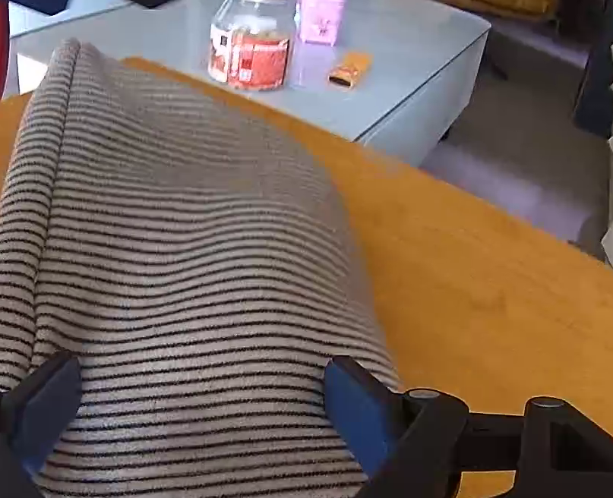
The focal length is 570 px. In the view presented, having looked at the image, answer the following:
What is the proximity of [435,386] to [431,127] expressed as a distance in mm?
969

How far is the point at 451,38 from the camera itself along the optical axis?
1211 mm

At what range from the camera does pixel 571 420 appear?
0.280 feet

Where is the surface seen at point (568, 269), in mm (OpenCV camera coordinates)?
(173, 14, 342)

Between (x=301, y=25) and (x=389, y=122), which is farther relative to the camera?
(x=301, y=25)

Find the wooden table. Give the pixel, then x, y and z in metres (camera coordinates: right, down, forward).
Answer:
(534, 295), at (0.135, 0.027, 0.314)

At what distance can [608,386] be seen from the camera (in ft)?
0.878

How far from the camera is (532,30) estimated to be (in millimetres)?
3384

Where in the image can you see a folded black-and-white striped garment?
[177, 265]

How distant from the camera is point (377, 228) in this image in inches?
13.25

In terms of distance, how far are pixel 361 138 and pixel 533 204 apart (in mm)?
973

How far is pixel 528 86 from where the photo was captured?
238.9 centimetres

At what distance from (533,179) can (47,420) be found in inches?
68.11

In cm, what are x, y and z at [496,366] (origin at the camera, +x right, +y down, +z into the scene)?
(9.5, 5.7, 26.5)

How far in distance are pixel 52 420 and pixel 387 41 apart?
1.088m

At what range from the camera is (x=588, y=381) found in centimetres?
26.7

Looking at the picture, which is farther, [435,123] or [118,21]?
[435,123]

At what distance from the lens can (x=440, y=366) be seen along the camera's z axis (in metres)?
0.259

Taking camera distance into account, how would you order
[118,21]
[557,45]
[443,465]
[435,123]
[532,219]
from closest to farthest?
[443,465]
[118,21]
[435,123]
[532,219]
[557,45]
